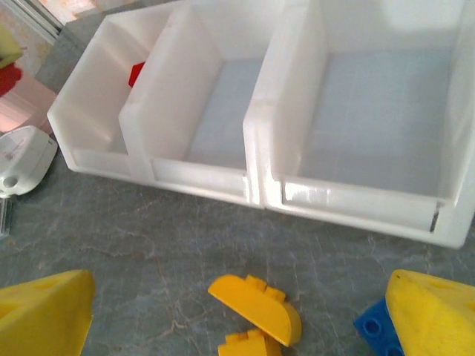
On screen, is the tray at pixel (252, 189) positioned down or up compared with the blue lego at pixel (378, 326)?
up
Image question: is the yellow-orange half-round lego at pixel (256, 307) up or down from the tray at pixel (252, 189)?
down
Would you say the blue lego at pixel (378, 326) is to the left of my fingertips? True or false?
false
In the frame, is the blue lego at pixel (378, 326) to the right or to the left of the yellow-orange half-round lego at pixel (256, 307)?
right
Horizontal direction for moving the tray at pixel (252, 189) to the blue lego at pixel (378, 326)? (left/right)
right
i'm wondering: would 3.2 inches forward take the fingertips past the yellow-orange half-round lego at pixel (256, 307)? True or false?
true
